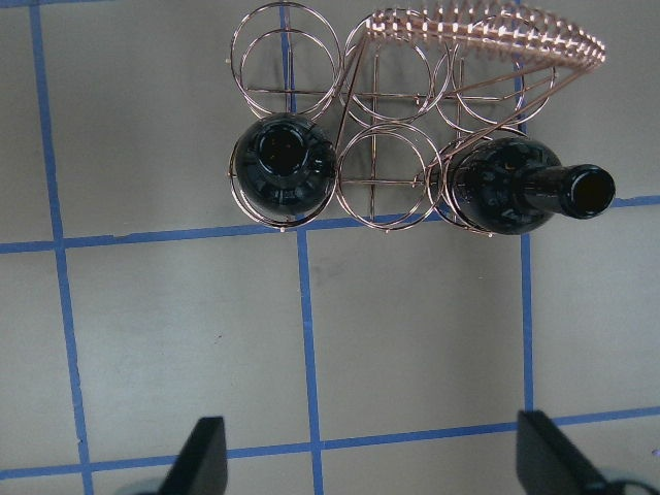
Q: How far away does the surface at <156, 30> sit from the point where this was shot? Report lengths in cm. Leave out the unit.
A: 46.6
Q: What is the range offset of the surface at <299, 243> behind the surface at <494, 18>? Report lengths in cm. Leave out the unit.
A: 32.7
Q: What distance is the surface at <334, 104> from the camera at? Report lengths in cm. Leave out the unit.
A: 48.6
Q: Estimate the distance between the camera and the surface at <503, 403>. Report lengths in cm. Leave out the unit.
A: 52.3
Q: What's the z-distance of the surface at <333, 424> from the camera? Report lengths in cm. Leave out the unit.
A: 51.4
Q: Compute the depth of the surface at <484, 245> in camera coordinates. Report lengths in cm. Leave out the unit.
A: 50.6
